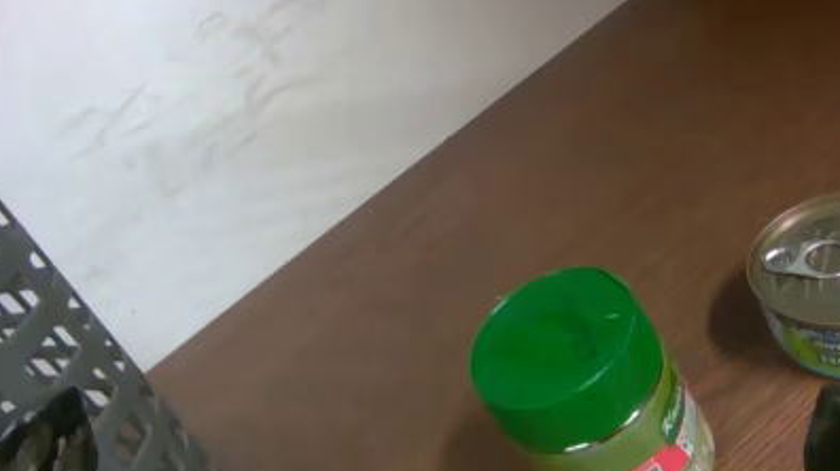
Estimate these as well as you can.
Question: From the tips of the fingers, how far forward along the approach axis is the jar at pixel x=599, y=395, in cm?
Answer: Still 10.1 cm.

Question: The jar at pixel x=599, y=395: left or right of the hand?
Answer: Right, I think.

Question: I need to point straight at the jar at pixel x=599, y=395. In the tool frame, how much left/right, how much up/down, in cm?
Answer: The gripper should go 4.6 cm right and 8.8 cm down.

